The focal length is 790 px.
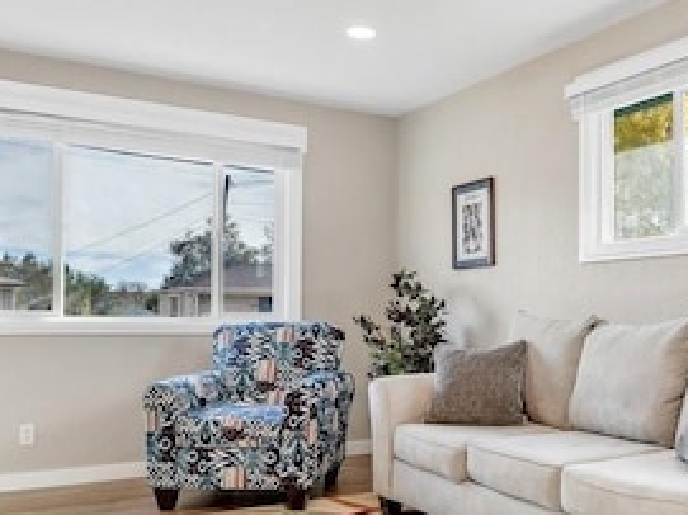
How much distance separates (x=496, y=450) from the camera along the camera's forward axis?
2.84 meters

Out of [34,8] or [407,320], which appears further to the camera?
[407,320]

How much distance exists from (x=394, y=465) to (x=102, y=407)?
207 cm

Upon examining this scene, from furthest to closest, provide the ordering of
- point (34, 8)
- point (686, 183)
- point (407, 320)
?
point (407, 320) > point (34, 8) > point (686, 183)

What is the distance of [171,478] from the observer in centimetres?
394

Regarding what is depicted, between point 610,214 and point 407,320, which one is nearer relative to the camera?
point 610,214

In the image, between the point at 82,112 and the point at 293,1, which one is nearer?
the point at 293,1

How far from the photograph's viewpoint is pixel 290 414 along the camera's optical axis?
3.87 m

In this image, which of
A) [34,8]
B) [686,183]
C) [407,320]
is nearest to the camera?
[686,183]

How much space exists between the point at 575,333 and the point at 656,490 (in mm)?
1370

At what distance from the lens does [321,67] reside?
4745 millimetres

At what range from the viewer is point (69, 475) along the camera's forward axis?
4724 millimetres

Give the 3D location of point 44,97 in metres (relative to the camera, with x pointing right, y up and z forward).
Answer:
(-1.58, 0.85, 4.82)

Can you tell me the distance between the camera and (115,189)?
5077mm

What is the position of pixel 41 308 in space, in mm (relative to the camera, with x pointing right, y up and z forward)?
(-1649, -312, 4850)

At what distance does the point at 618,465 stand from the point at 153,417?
7.87 ft

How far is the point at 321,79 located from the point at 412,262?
1352 millimetres

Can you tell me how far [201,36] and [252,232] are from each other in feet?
4.68

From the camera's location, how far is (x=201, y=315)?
5.21 metres

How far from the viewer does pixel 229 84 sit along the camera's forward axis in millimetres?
5190

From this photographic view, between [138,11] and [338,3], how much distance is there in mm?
957

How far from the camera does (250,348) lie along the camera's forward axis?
4559 mm

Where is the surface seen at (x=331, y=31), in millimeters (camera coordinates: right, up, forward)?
(-31, 1123, 4179)
